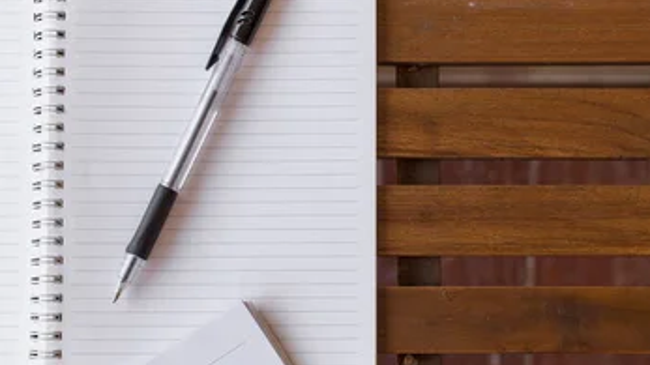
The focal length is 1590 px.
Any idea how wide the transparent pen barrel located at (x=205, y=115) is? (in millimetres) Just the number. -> 10
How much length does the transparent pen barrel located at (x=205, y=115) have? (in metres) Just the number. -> 0.067
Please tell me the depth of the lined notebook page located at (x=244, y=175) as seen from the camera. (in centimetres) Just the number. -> 67.8
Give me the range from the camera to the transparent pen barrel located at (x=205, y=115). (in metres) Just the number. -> 0.671
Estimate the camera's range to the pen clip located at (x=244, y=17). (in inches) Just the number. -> 26.4
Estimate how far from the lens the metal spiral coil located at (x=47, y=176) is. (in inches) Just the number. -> 26.5
